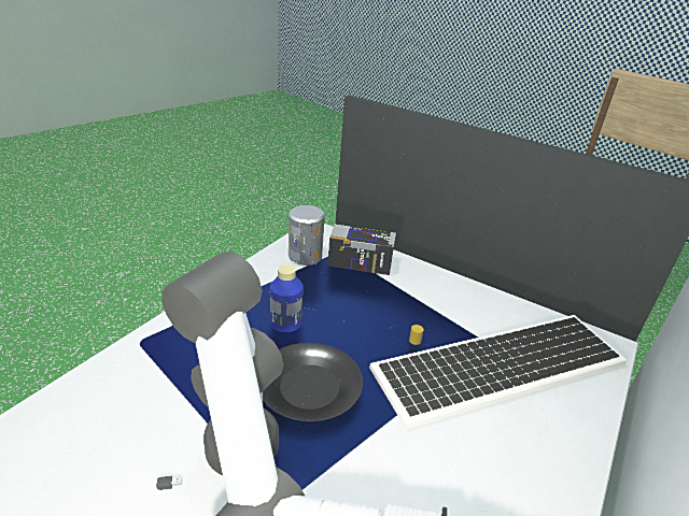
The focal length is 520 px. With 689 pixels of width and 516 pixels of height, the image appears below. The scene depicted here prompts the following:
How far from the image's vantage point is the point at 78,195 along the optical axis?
2.599 meters

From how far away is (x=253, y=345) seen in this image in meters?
0.613

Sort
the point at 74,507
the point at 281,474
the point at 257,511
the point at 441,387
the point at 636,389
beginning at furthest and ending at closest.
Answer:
1. the point at 636,389
2. the point at 441,387
3. the point at 74,507
4. the point at 281,474
5. the point at 257,511

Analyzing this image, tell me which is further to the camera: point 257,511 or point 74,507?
point 74,507

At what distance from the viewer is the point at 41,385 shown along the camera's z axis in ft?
5.135

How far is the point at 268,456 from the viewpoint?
0.570 m

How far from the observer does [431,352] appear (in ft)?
2.866

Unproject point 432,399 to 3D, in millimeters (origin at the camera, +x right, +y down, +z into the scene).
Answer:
(134, 216, 788)

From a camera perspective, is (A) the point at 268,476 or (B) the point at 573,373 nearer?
(A) the point at 268,476

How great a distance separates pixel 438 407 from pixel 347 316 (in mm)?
261

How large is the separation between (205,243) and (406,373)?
1.664 metres

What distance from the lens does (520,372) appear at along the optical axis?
0.848 m

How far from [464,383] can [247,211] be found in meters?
1.943

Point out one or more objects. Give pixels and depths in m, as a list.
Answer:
- can (306, 234): 1.050 m
- keyboard (491, 369): 0.849 m
- plug (168, 483): 0.645 m
- plate (314, 383): 0.812 m

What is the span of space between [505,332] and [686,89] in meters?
1.505

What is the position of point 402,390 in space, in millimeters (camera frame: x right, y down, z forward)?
(89, 205, 795)

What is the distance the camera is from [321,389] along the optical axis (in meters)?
0.802

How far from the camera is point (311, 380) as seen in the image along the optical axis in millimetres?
818
